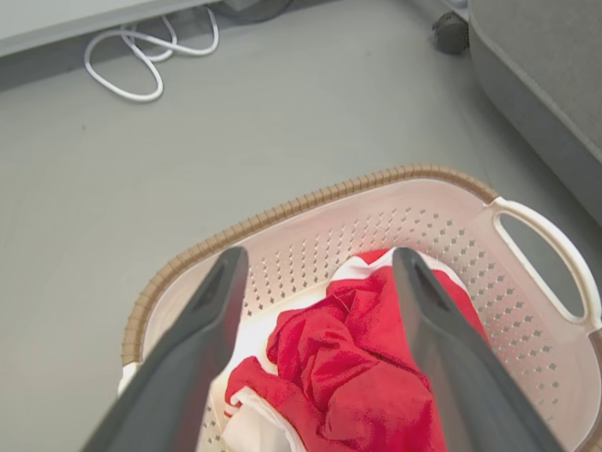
basket pixel: (303, 204)
the spot at pixel (18, 416) camera range (millimeters): 359
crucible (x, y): Not in this picture
